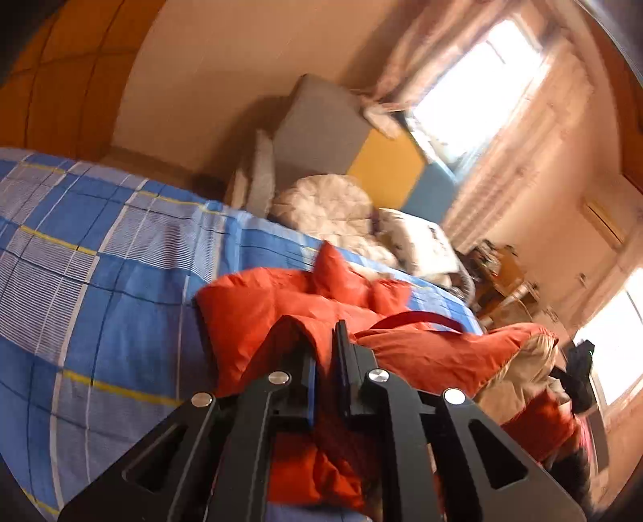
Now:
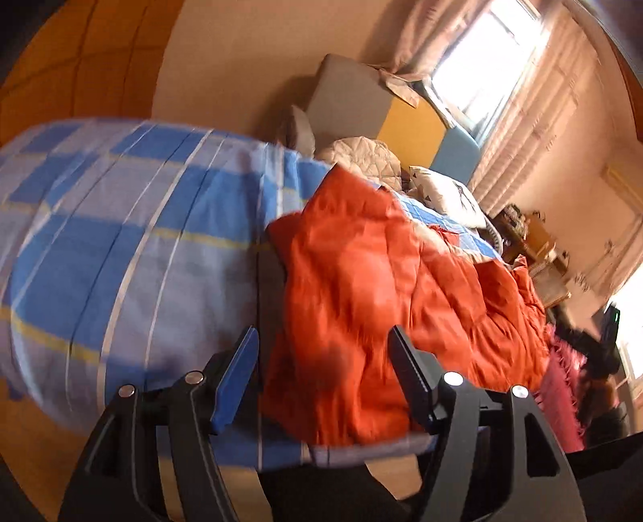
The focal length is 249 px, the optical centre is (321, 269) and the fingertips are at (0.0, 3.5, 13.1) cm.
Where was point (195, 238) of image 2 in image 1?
[107, 387]
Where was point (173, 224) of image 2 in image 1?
[82, 362]
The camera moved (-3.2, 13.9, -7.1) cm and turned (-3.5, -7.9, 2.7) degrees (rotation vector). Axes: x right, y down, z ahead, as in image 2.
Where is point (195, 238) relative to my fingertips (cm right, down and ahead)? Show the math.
In image 1: (107, 387)
Lens distortion: too large to triangulate
Depth by eye ≈ 24.3 cm
Right of the camera ≈ -13.6 cm
Down from the camera ≈ -3.3 cm
Offset = (right, down, depth) - fingertips = (-13.6, -3.3, 24.3) - (0.0, 3.5, 13.1) = (-13.6, -6.8, 11.2) cm
Would closing now pinch that exact spot? no
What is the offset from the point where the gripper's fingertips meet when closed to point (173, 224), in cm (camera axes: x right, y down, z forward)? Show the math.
In image 1: (82, 362)
Lens distortion: too large to triangulate
Depth by eye ≈ 24.0 cm
Right of the camera ≈ -16.6 cm
Down from the camera ≈ -5.1 cm
Offset = (right, down, depth) - fingertips = (-16.6, -5.1, 24.0) - (0.0, 3.5, 13.1) = (-16.6, -8.6, 10.9) cm
Would closing now pinch that exact spot? no
